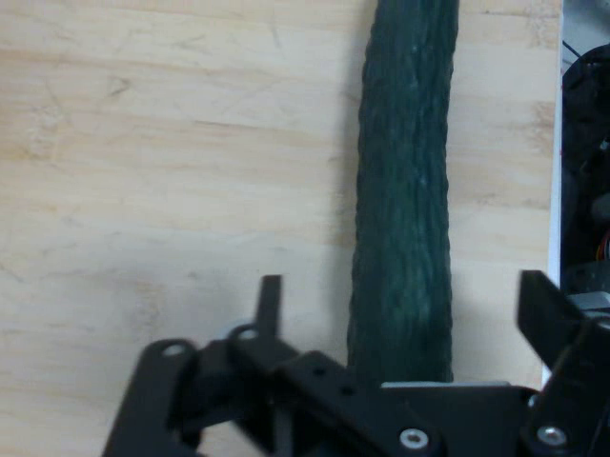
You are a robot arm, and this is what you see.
Not the pixel distance, the real one: how far is the spot at pixel (x=487, y=377) from the spot at pixel (x=113, y=383) (centimetres)? Answer: 15.1 centimetres
Is the spot at pixel (x=266, y=34) at less than 12 centimetres from the camera? Answer yes or no. Answer: no
Estimate how far from the lens the spot at pixel (x=213, y=265) is. (Unit: centimetres) Answer: 24.4 centimetres
For the log: distance between the spot at pixel (x=213, y=265) and the spot at pixel (x=224, y=81) (centimetres)? Answer: 8.3 centimetres
